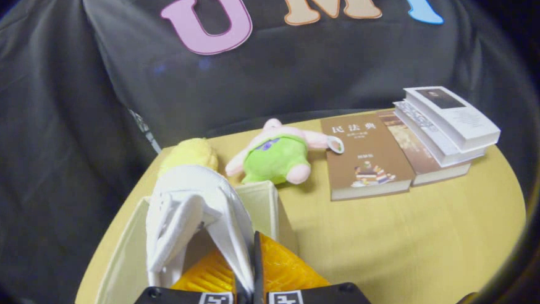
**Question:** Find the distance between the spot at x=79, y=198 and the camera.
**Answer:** approximately 44.9 cm

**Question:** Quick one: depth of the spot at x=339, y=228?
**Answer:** approximately 31.1 cm

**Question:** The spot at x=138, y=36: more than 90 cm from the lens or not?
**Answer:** nope

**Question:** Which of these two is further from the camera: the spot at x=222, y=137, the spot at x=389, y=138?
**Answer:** the spot at x=222, y=137

